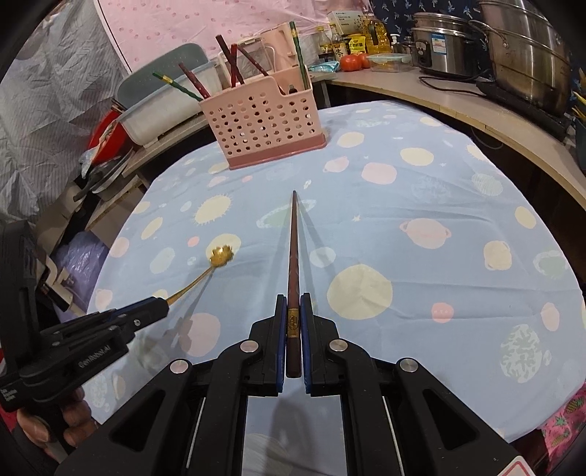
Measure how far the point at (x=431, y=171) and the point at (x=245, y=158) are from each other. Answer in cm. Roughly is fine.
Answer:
31 centimeters
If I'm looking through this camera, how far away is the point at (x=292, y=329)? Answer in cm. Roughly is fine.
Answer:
11 centimeters
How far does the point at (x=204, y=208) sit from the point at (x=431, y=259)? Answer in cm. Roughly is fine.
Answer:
32 centimeters
